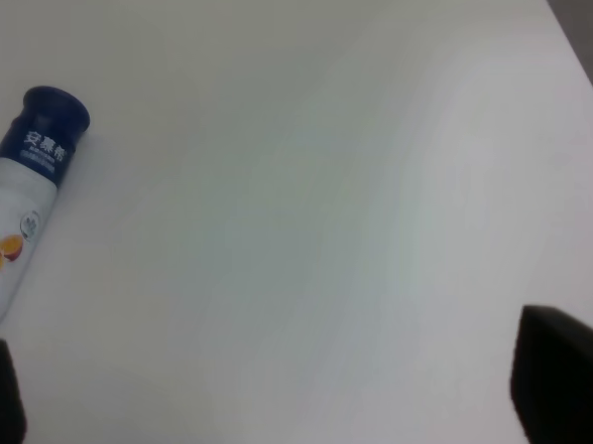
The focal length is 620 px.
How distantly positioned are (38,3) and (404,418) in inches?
20.09

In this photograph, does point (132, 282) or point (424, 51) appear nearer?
point (132, 282)

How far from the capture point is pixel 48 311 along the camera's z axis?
1.352 feet

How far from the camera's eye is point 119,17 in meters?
0.592

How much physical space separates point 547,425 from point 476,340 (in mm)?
302

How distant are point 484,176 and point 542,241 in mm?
67

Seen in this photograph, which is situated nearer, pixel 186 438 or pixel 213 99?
pixel 186 438

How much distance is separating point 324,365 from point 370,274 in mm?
75

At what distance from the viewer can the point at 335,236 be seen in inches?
17.59

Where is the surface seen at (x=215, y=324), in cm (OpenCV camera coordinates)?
(-5.3, 6.7, 40.6)

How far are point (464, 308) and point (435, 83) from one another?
21.9cm

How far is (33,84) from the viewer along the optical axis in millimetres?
539

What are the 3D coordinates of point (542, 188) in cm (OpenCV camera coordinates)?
(18.6, -2.5, 47.1)

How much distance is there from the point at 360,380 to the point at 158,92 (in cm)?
30.2

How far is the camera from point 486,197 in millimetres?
467

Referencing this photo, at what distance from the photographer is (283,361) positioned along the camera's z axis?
1.282 ft

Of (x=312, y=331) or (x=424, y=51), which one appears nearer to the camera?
(x=312, y=331)

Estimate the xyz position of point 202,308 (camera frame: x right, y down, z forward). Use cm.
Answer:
(-6.3, 5.8, 41.3)

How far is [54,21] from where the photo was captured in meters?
0.588

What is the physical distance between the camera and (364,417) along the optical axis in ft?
1.216

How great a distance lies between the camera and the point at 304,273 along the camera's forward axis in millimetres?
429
